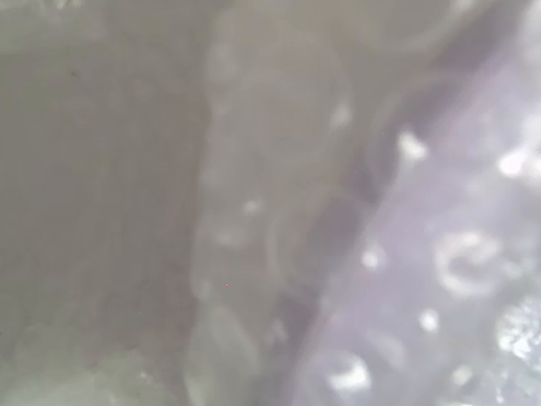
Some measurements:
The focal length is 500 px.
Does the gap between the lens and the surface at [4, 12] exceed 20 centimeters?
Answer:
Nope
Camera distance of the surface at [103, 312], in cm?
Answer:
13.4 centimeters
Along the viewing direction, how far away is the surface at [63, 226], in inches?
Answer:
5.0 inches
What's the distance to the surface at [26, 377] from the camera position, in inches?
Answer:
4.8 inches
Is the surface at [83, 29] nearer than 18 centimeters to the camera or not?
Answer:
Yep
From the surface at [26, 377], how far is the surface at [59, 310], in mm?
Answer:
16 millimeters
